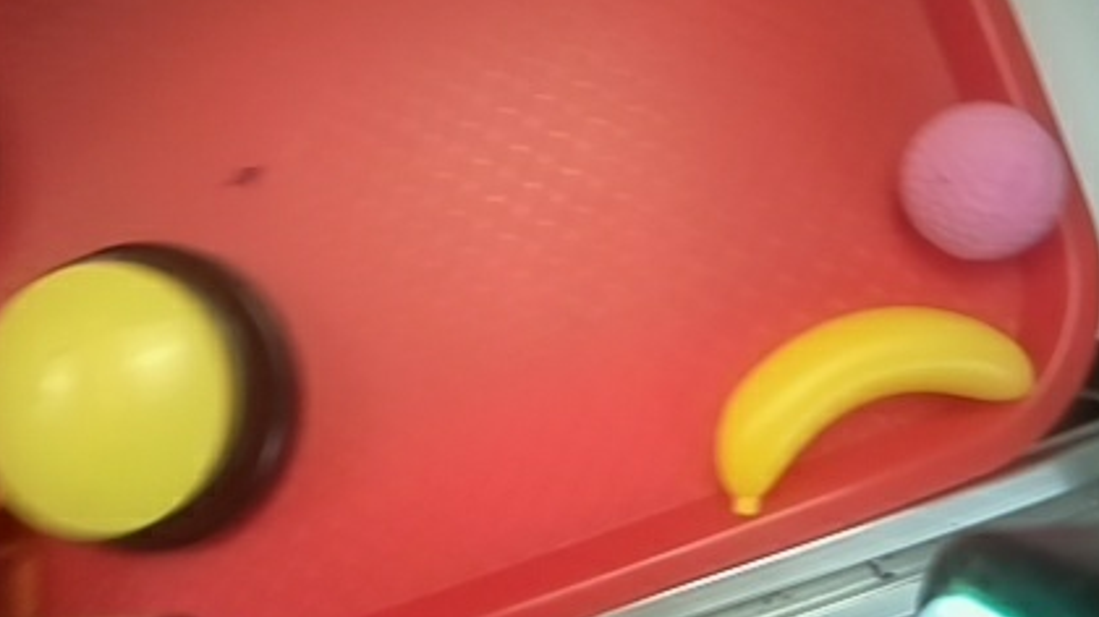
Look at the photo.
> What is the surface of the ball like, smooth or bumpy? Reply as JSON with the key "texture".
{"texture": "bumpy"}
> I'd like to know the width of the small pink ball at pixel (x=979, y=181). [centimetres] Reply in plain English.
roughly 4.3 cm
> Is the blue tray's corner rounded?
The corner is rounded, but the tray is red.
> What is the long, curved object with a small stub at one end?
It is a toy banana.
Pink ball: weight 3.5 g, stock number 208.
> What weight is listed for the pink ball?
3.5 g
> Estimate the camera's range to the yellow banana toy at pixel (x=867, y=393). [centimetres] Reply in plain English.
It's 22.8 cm away.
